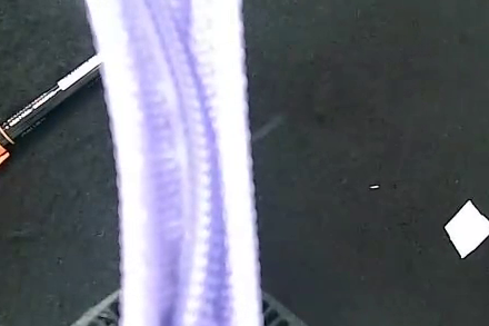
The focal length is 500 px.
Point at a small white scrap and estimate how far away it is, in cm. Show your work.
Position in the image: (469, 230)
Edge pixels: (453, 244), (482, 214)
Span in the image = √((482 − 453)² + (244 − 214)²) = 42 px
Real span ≈ 2.2 cm
Distance = focal length × real span ÷ span in the image = 500 × 2.2 ÷ 42 = 26.2 cm
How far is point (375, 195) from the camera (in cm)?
26.1
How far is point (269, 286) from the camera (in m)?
0.258
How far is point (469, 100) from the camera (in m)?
0.264
